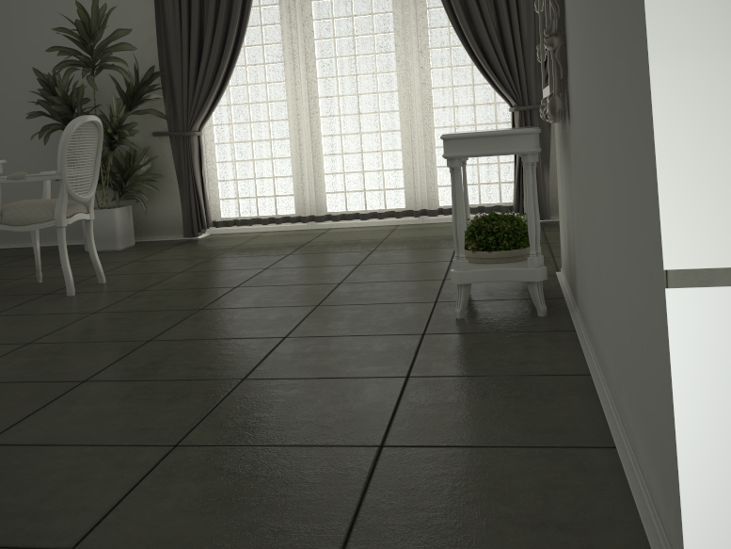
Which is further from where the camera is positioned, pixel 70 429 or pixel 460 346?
pixel 460 346

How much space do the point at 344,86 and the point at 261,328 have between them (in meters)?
3.63

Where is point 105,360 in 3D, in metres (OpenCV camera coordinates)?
(-1.05, 0.35, 3.36)

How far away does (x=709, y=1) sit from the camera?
4171mm

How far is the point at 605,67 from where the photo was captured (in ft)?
6.99

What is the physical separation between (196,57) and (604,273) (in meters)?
5.18

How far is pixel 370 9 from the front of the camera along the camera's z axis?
6.68 m

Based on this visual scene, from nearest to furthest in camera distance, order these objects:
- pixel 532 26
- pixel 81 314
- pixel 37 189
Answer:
pixel 81 314 → pixel 532 26 → pixel 37 189

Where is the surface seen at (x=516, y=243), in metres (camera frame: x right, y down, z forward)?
(0.68, -0.14, 3.74)

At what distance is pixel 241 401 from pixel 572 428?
1.05 meters

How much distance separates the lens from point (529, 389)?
105 inches

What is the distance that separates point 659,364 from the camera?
5.28 feet

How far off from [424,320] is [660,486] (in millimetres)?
2015

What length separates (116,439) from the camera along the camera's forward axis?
245cm

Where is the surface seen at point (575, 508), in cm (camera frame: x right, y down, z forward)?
(45, 50, 186)

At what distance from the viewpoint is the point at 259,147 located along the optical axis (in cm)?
705

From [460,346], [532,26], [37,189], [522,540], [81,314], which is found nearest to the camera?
[522,540]

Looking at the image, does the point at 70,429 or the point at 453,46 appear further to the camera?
the point at 453,46

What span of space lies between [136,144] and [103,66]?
92 centimetres

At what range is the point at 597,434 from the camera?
2260 mm

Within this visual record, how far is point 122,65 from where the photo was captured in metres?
7.21

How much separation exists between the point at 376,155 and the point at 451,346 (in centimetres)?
388

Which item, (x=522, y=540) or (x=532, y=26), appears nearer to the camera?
(x=522, y=540)
